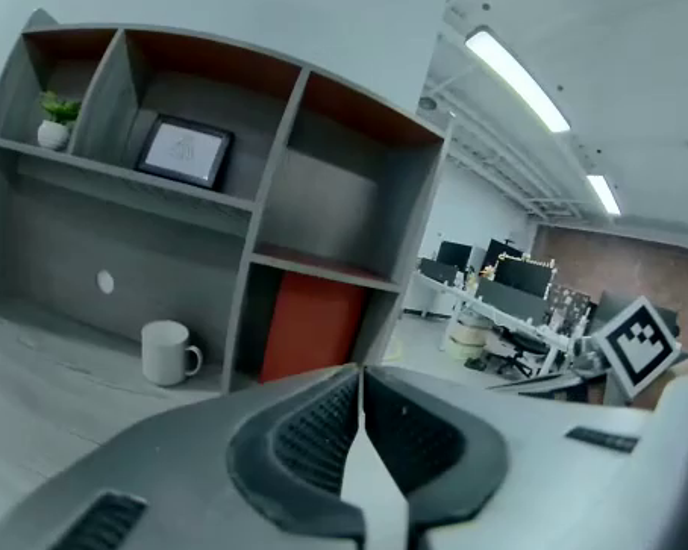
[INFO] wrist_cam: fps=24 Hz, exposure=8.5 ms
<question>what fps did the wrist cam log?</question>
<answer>24 Hz</answer>
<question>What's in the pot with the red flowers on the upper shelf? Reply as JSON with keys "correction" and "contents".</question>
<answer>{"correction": "no red flowers are visible in the pot", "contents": "small plant with green leaves"}</answer>
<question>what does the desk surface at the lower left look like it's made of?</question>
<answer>It looks like wood or a wood-grain laminate in grey.</answer>
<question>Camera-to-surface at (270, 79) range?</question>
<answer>Approx. 0.290 metres.</answer>
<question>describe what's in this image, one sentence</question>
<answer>A gripper points toward a grey desk with a shelf unit holding a small plant, a framed picture and a mug, with an office of desks and monitors in the background.</answer>
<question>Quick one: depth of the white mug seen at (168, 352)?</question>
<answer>Approx. 0.337 metres.</answer>
